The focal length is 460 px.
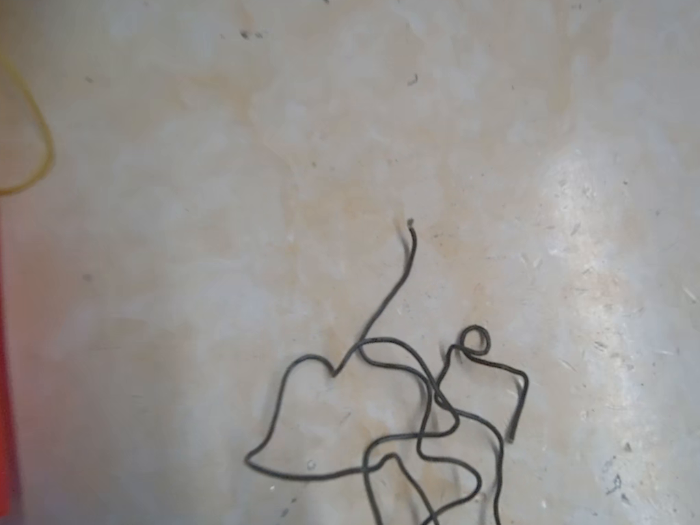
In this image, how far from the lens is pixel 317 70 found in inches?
7.85

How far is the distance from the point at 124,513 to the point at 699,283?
22.6 cm

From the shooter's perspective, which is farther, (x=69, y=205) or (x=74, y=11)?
(x=74, y=11)

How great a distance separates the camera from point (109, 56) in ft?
0.70

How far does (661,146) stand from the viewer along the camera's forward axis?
0.571ft

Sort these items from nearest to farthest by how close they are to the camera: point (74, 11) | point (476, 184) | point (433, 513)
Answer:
1. point (433, 513)
2. point (476, 184)
3. point (74, 11)

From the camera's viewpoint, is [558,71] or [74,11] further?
[74,11]

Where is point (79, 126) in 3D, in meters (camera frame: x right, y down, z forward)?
(-0.109, -0.051, 0.206)

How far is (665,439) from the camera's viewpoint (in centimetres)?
14.9

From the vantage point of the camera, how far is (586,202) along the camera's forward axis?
172 millimetres

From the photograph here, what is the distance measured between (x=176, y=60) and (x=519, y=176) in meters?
0.15

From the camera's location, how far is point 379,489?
6.18 inches

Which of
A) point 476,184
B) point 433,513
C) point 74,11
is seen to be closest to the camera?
point 433,513

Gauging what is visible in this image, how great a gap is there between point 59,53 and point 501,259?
0.661 feet

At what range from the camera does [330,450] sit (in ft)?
0.53

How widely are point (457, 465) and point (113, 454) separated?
0.13 metres

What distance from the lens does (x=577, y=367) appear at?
158 millimetres

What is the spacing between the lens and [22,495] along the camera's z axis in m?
0.17

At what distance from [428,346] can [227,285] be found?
0.263 ft

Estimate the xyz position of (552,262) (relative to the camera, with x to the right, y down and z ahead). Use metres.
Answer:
(0.077, 0.000, 0.169)

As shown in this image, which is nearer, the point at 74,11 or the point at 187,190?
the point at 187,190

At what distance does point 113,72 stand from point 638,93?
0.703 ft

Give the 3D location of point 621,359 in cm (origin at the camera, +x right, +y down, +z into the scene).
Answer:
(10.0, 3.3, 15.7)
